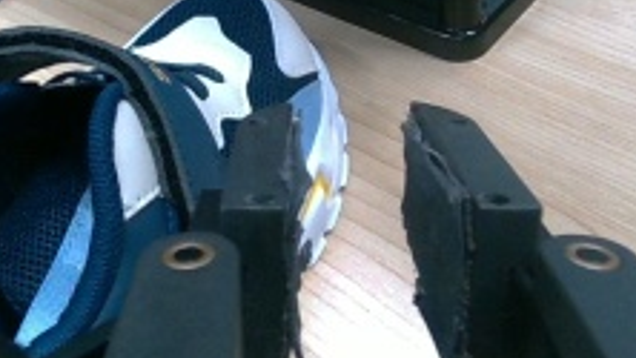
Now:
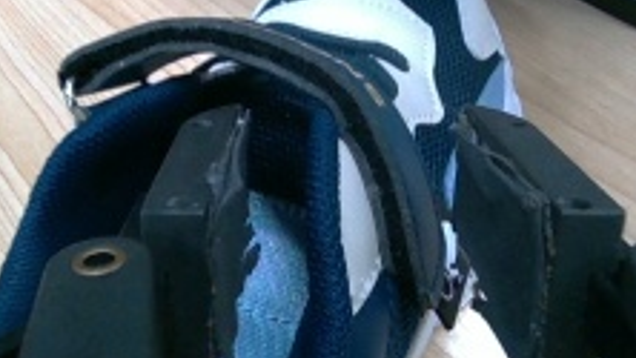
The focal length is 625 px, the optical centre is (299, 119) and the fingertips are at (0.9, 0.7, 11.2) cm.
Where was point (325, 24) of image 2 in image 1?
[162, 56]
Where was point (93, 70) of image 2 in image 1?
out of view
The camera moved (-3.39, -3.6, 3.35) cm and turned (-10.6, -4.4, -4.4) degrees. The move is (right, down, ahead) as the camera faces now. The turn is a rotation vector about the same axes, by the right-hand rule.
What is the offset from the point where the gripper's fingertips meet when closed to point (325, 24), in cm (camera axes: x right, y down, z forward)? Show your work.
In image 1: (162, 56)
Lens distortion: small
With the camera's turn undone = (162, 56) rotated by (10.6, 4.4, 4.4) degrees = (217, -72)
Disparity in x = 217 − 325 = -108 px
Pixels from centre = 217 − 299 = -82 px
Depth = (focal length × move right − pixels from centre × move ahead) ÷ disparity = (625 × (-3.39) − (-82) × 3.35) ÷ (-108) = (-2118.75 − (-274.7)) ÷ (-108) = -1844.05 ÷ (-108) = 17.1 cm
Right of the camera = (x − centre x) × depth ÷ focal length = (325 − 299) × 17.1 ÷ 625 = 0.7 cm
Down from the camera = (y − centre y) × depth ÷ focal length = (24 − 119) × 17.1 ÷ 625 = -2.6 cm
From the fingertips = (right, down, depth) − fingertips = (0.7, -2.6, 17.1) − (0.9, 0.7, 11.2) = (-0.2, -3.3, 5.9) cm
Would closing now pinch that exact spot? no
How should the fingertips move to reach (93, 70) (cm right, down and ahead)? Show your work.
In image 1: out of view, so can't triangulate
Depth ≈ 10.7 cm
Right of the camera = (x − centre x) × depth ÷ focal length = (93 − 299) × 10.7 ÷ 625 = -3.5 cm
Down from the camera = (y − centre y) × depth ÷ focal length = (70 − 119) × 10.7 ÷ 625 = -0.8 cm
From the fingertips = (right, down, depth) − fingertips = (-3.5, -0.8, 10.7) − (0.9, 0.7, 11.2) = (-4.4, -1.5, -0.5) cm
Would closing now pinch that exact spot? maybe
